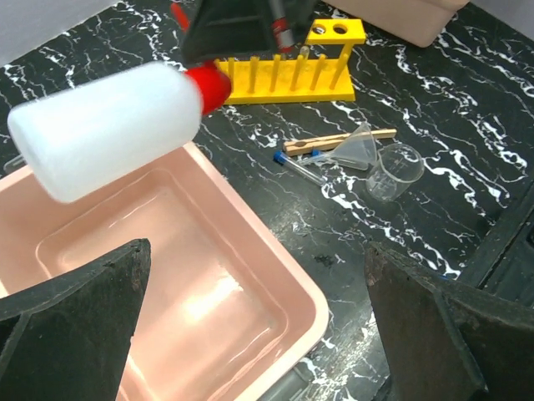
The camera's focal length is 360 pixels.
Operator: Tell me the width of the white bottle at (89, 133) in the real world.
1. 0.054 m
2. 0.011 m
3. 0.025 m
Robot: 1
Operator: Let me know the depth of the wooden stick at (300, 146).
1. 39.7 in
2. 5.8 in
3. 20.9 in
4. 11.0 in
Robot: 3
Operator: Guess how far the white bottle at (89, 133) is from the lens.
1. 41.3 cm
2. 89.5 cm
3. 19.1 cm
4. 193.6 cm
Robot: 3
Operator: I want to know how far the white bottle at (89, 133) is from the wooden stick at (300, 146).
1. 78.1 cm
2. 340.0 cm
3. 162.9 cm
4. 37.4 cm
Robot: 4
